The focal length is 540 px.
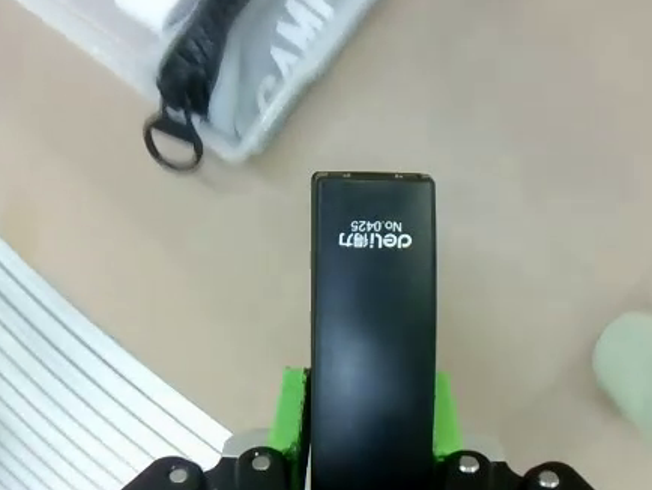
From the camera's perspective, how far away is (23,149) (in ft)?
1.308

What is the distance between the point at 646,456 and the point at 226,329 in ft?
1.192

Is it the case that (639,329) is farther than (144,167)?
No

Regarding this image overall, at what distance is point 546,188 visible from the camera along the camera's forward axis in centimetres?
36.6

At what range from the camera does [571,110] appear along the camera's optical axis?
14.12 inches

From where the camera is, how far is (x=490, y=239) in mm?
373

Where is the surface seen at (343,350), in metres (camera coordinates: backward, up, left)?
(-0.112, -0.022, -0.004)

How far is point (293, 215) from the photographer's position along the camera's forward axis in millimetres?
384

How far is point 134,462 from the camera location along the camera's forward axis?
21.98 inches

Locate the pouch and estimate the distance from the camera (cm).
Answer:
[316,2], 32.0 cm

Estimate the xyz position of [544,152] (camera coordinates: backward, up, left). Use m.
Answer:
(-0.364, 0.066, -0.157)

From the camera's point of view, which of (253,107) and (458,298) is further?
(458,298)

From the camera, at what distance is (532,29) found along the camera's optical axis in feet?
1.166

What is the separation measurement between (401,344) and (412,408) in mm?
14

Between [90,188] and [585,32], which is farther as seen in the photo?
[90,188]

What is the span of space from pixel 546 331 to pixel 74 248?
0.370m

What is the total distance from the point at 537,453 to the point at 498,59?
302 millimetres

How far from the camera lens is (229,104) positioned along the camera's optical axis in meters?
0.296
